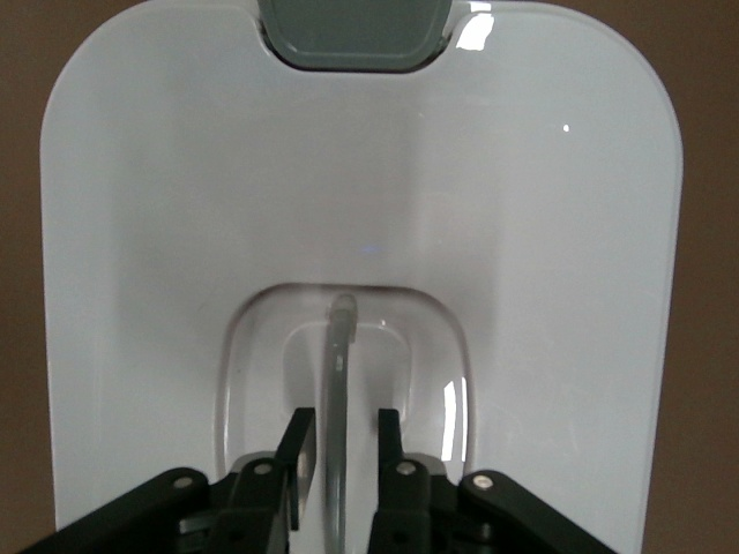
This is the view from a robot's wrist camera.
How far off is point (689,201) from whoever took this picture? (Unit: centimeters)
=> 15.7 centimeters.
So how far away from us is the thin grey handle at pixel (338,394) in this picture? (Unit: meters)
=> 0.160 meters.
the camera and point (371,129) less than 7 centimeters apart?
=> No.
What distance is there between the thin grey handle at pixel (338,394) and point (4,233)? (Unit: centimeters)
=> 14.1 centimeters.
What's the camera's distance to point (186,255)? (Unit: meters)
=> 0.161 meters.
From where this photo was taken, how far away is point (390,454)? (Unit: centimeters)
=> 12.9 centimeters.
